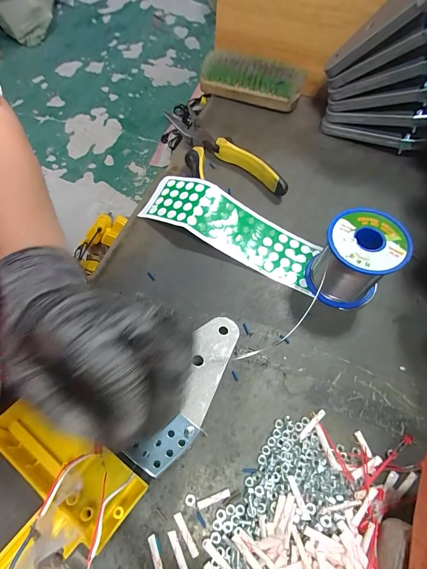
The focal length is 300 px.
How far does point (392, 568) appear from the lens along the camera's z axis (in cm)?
17.0

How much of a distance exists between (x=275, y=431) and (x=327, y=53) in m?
0.458

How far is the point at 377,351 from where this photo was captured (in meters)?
0.280

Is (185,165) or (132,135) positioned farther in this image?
(132,135)

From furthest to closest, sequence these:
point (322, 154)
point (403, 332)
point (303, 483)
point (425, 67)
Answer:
point (322, 154)
point (425, 67)
point (403, 332)
point (303, 483)

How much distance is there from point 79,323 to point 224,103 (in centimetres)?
41.8

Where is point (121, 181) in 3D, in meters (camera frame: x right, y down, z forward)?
(-0.442, -0.473, 1.471)

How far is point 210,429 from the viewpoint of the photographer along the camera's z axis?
232mm

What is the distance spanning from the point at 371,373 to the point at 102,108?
1.962m

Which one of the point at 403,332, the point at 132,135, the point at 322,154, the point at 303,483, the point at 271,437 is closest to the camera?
the point at 303,483

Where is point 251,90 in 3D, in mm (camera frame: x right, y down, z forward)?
(48, -253, 440)

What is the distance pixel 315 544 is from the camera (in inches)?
7.30

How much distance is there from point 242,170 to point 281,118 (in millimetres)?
118

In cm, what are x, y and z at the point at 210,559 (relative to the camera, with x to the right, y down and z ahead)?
(-0.2, 19.0, 18.6)

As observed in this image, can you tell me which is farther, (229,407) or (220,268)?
(220,268)

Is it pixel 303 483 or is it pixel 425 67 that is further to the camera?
pixel 425 67

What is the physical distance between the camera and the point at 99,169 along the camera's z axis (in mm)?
1518

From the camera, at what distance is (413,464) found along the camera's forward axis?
22.7 cm

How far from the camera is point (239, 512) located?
0.202 meters

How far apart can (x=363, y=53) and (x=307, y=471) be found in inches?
16.43

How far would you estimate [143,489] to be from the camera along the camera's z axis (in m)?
0.190

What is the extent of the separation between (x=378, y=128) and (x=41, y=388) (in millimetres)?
454

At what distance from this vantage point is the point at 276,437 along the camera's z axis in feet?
0.759
